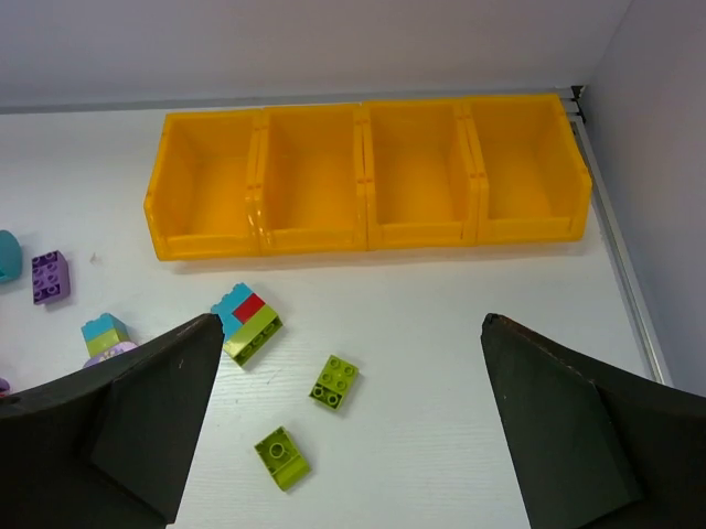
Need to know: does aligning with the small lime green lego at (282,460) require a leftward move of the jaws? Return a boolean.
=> true
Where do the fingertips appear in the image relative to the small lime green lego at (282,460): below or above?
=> above
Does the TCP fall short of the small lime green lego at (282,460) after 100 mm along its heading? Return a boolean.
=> false
